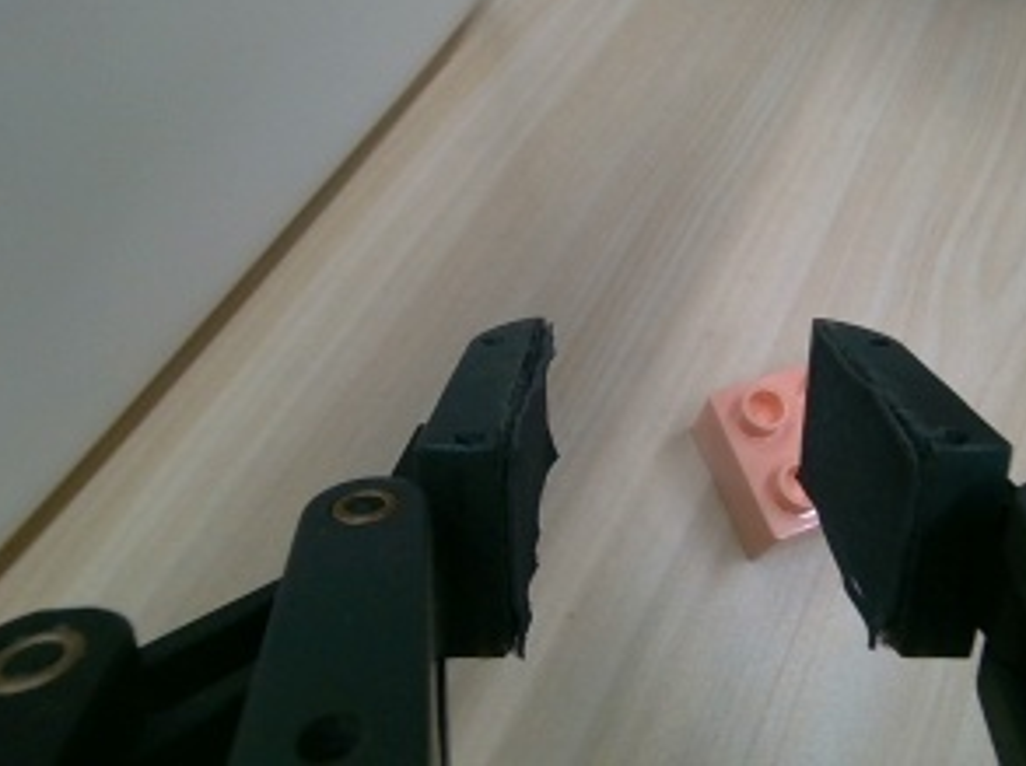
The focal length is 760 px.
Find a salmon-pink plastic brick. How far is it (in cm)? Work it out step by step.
Pixel: (747, 428)
Edges: (747, 383), (763, 554)
Apparent size = sqrt((763 - 747)^2 + (554 - 383)^2) = 172 px
True size: about 3.3 cm
Depth = focal length * true size / apparent size = 760 * 3.3 / 172 = 14.6 cm
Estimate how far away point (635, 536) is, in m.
0.157
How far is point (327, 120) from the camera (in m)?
0.163
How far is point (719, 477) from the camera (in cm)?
15.9
